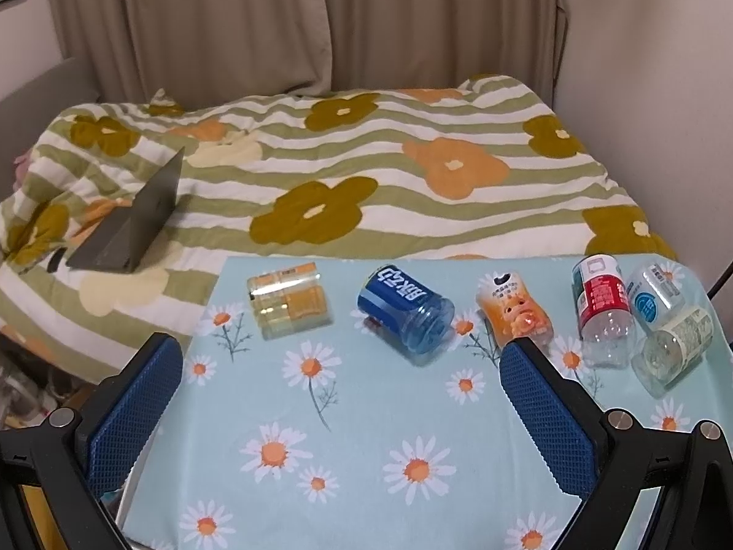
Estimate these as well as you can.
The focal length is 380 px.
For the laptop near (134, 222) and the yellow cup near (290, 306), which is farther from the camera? The laptop
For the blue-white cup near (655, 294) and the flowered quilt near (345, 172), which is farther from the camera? The flowered quilt
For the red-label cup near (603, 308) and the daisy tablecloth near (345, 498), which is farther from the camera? The red-label cup
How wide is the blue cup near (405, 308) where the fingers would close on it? 2.4 inches
